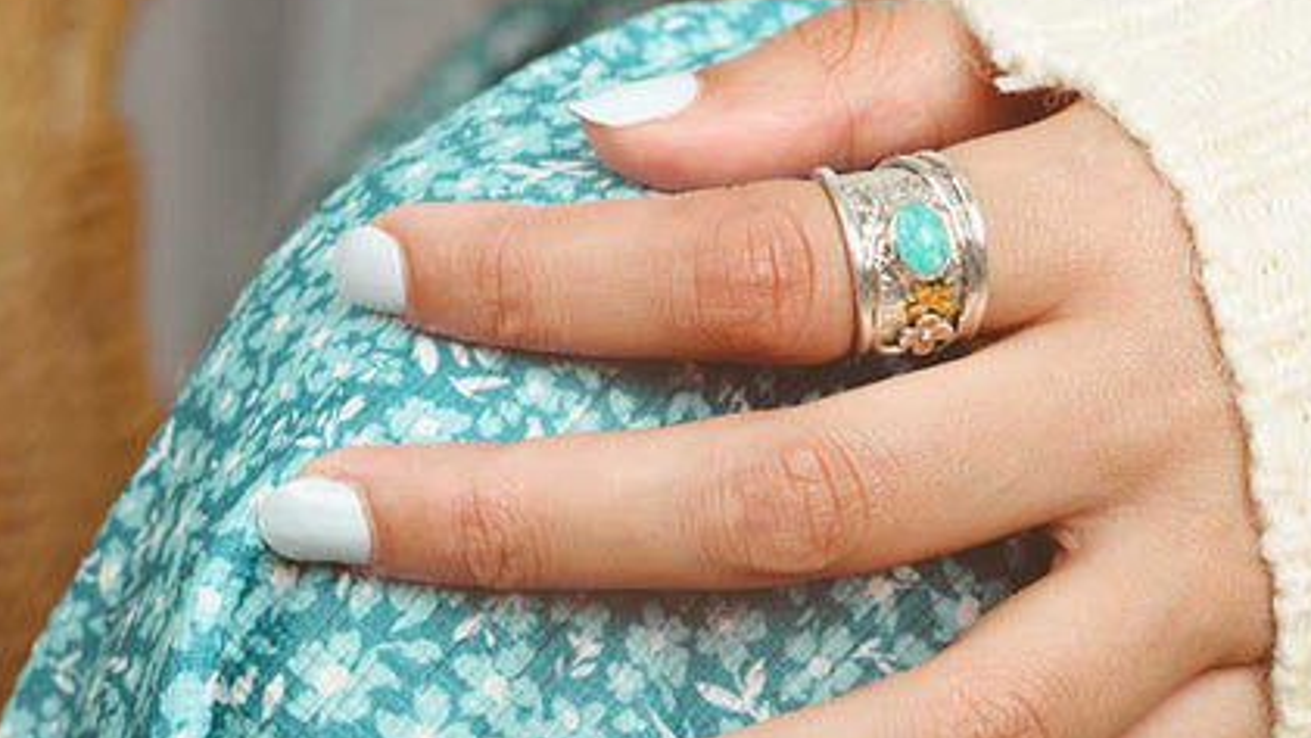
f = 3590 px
Tell me the distance from the viewpoint to the ring. Answer in m.
0.354

Work out how far point (1007,652) is from the camera's viewpoint. Answer in m.
0.352

Give the depth of point (312,736) relative to the camera. Answer in m.
0.344

Please tell me the depth of point (493,294) as seen from the camera. Answer in m.
0.351

The ring near (910,253) to point (727,683), how far in m?
0.047

Can you tell how far point (727,683) is from the camera in m?
0.362

